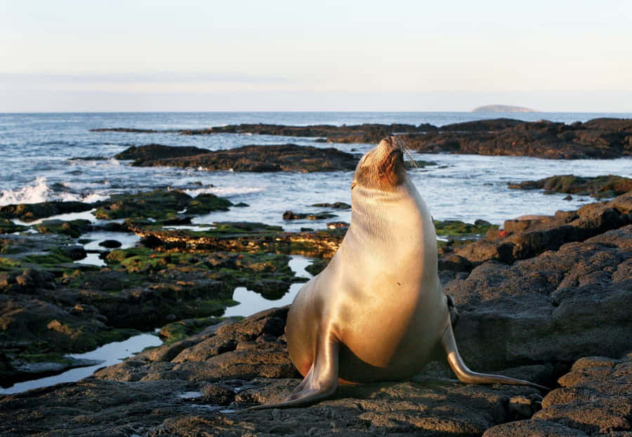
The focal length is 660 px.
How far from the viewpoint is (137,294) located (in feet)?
37.6

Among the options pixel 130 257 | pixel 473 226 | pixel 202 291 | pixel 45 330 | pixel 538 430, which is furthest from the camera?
pixel 473 226

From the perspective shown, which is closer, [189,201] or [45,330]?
[45,330]

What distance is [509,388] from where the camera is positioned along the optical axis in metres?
4.88

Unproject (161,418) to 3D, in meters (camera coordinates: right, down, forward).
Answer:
(-0.99, 1.28, 4.26)

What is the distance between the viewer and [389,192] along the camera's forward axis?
4973 millimetres

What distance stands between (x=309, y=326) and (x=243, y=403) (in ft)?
2.69

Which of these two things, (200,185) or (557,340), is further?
(200,185)

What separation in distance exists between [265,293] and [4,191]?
23829 mm

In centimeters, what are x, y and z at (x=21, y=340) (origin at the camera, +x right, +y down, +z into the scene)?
(-412, 171, 928)

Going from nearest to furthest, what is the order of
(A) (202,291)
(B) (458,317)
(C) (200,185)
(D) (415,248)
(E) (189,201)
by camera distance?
(D) (415,248) < (B) (458,317) < (A) (202,291) < (E) (189,201) < (C) (200,185)

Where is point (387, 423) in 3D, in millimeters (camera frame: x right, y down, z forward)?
(442, 1258, 4074)

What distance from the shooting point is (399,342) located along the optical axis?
4844 mm

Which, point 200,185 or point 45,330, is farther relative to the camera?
point 200,185

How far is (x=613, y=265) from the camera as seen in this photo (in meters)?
7.77

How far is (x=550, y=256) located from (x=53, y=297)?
7.89 meters

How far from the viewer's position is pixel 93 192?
31297 mm

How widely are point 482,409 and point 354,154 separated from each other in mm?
48568

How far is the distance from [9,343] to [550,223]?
10.9 metres

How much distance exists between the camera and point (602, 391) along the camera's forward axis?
4508 mm

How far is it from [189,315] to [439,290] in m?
7.10

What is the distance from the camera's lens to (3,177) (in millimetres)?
38312

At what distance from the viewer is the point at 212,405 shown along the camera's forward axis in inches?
189
